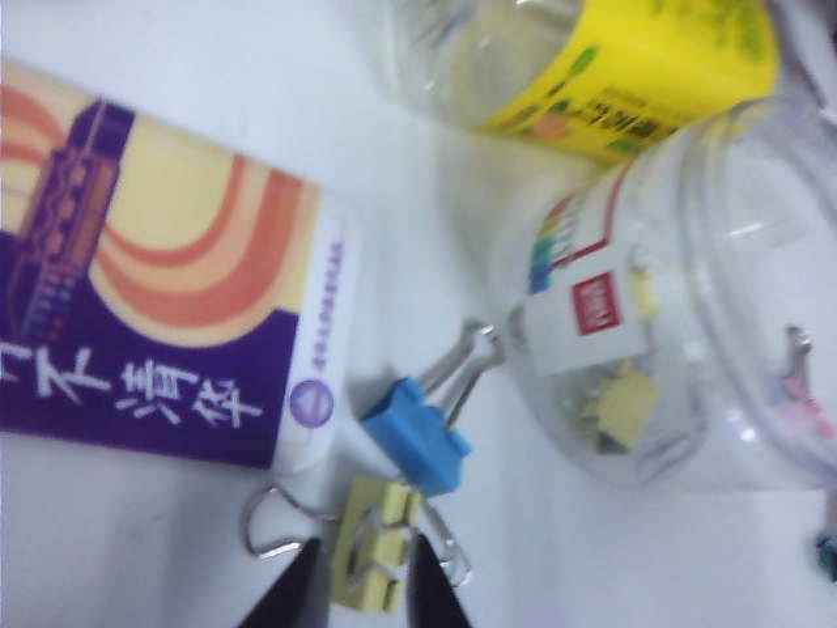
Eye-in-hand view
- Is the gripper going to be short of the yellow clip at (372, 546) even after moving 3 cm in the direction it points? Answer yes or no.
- no
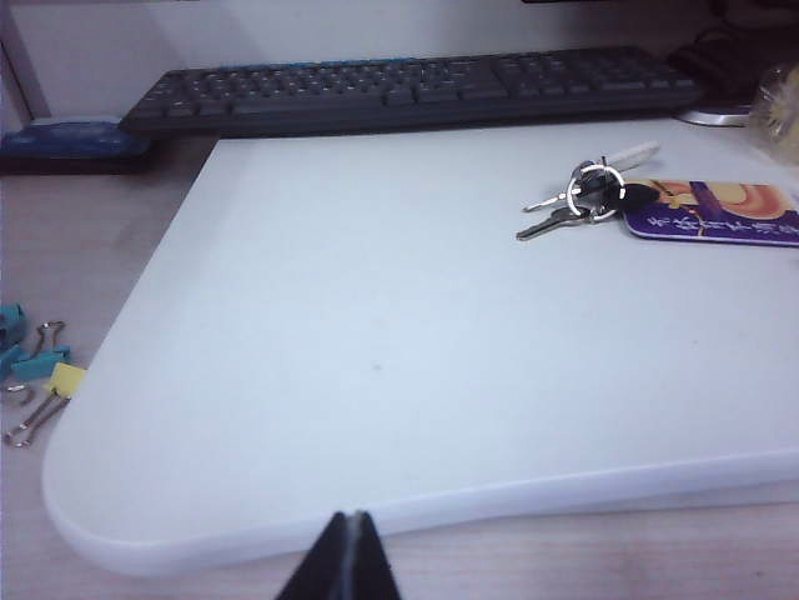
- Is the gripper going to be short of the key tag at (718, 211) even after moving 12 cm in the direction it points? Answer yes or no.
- yes
